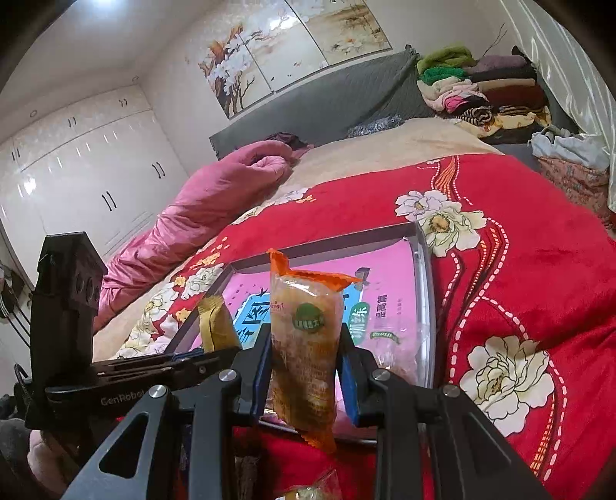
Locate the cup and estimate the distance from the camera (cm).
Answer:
Not in frame
Depth estimate for the spot at (231, 312), please. Use cm.
Answer:
32.0 cm
Need depth of the spot at (377, 274) from the camera. Use cm.
Answer:
24.7 cm
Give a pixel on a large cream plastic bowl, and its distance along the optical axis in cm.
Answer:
Not in the image
What distance separates the grey headboard at (327, 103) from the camera in cm?
Answer:
162.7 cm
Find the pink quilt. Give the pixel, then the depth in cm.
Answer:
(200, 207), 75.6 cm
